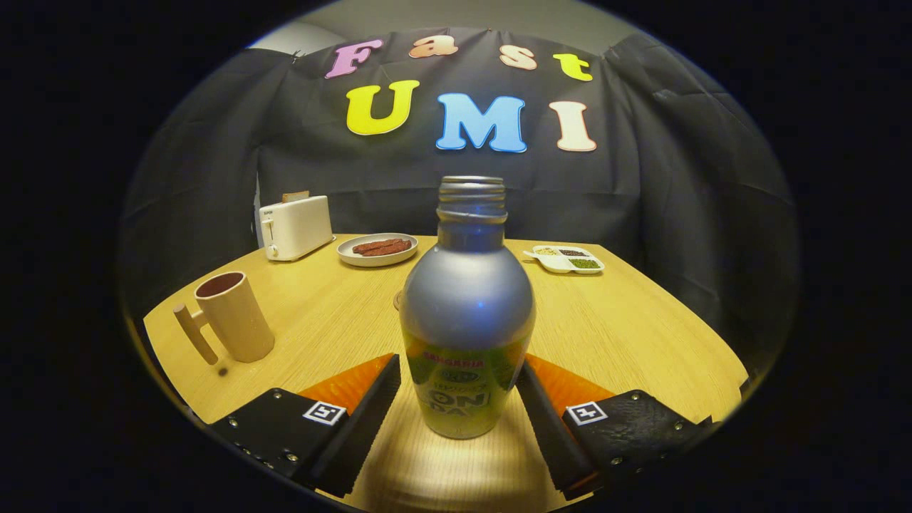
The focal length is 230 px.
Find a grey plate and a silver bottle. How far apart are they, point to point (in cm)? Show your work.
Grey plate: at (356, 258), depth ≈ 44.3 cm
Silver bottle: at (467, 307), depth ≈ 8.2 cm
Gap in the image plane ≈ 22.0 cm
Depth gap = 44.3 - 8.2 = 36.1 cm
Total distance = √(gap in the image plane² + depth gap²) = √(22.0² + 36.1²) = 42.3 cm
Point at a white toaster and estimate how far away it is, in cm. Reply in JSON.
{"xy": [296, 226], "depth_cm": 50.2}
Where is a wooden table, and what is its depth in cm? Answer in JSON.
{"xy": [627, 328], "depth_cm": 24.3}
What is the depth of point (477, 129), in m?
0.688
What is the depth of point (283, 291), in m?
0.355
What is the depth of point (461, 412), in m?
0.104
